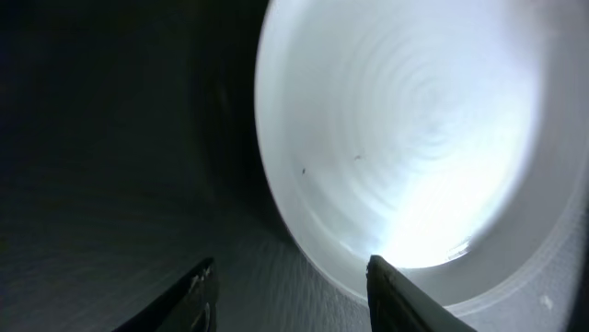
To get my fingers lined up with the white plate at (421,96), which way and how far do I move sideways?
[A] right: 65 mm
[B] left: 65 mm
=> [A] right: 65 mm
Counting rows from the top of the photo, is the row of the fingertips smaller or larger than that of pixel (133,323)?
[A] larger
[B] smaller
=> [B] smaller
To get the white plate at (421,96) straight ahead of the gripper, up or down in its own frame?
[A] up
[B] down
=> [A] up
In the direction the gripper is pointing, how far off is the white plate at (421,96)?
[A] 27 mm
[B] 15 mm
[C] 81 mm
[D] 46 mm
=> [C] 81 mm
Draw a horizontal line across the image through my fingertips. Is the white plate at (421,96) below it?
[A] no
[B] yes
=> [A] no
